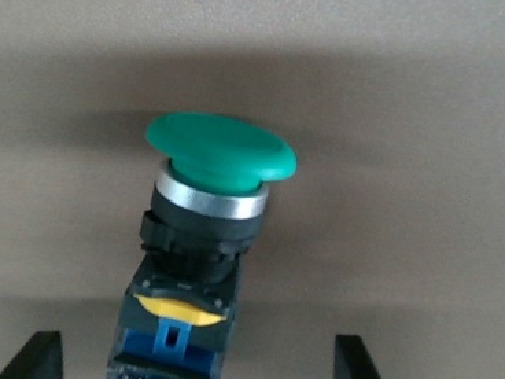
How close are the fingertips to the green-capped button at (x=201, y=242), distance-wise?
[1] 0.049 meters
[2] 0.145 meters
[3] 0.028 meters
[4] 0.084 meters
1
